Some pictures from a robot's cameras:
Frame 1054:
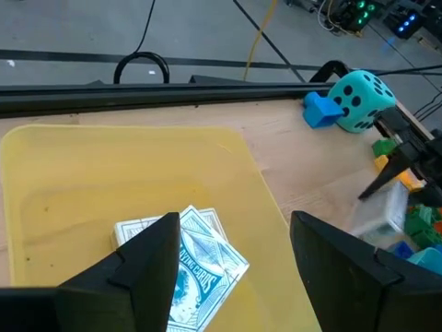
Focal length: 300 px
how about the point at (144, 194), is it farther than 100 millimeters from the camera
yes
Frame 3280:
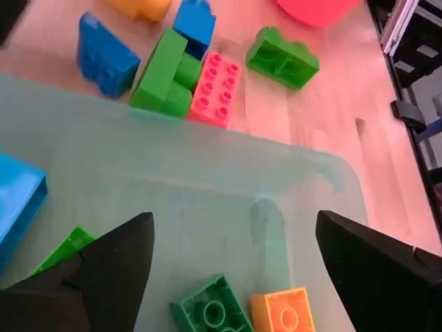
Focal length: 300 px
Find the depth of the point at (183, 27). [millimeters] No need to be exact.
228 millimeters
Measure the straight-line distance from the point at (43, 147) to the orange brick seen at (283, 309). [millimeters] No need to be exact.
174 millimeters
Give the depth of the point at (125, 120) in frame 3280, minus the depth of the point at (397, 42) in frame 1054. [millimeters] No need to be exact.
-4680 millimeters
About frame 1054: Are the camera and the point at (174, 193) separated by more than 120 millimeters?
yes
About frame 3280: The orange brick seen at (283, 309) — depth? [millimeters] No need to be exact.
186 millimeters
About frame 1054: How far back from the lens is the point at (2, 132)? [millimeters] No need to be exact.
242 millimeters
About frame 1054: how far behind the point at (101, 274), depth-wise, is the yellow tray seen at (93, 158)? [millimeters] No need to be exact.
166 millimeters
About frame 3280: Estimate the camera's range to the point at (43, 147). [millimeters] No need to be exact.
167 millimeters
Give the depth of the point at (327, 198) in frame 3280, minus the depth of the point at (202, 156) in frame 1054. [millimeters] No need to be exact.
-81 millimeters
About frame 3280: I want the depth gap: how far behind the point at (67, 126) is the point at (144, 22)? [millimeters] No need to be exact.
105 millimeters
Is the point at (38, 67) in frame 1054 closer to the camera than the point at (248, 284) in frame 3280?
no
